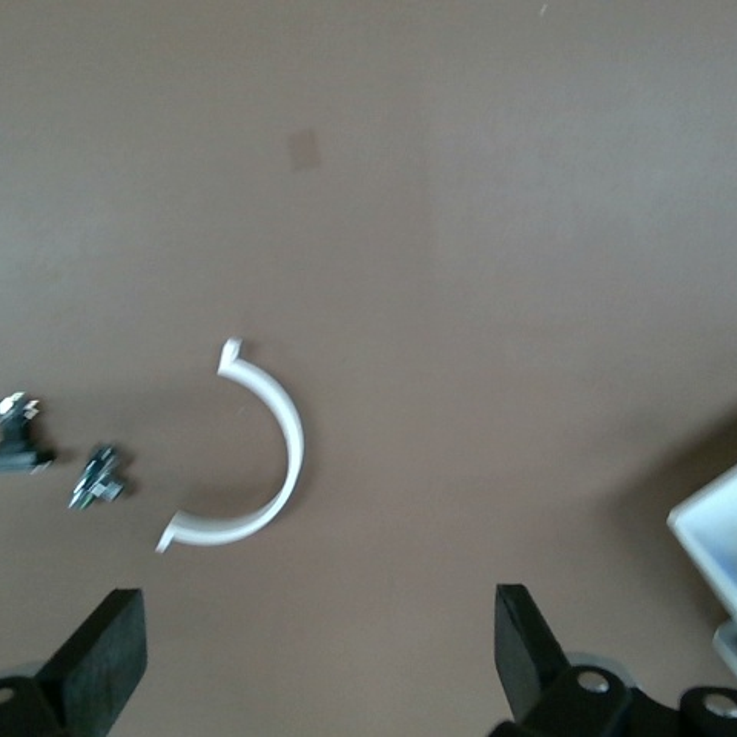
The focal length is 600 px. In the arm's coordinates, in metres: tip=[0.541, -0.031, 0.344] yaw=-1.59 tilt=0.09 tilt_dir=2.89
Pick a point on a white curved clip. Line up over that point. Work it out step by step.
White curved clip: at (188, 528)
Where the gripper would land: (358, 374)
Gap right in the picture: about -0.153 m
Gap up in the picture: about -0.135 m
Picture right, in the arm's axes = (cos(yaw), sin(yaw)) = (cos(-1.59), sin(-1.59)) = (-0.019, -1.000)
Picture up, in the arm's axes = (-sin(yaw), cos(yaw)) = (1.000, -0.019)
Move = gap right * picture right + gap up * picture up = -0.153 * (-0.019, -1.000) + (-0.135) * (1.000, -0.019) = (-0.132, 0.156) m
Goal = tip + move = (0.541, -0.031) + (-0.132, 0.156) = (0.409, 0.125) m
Length of the move = sqrt((-0.132)^2 + 0.156^2) = 0.204 m
Already lined up (within 0.02 m)? 0.204 >= 0.02, so no
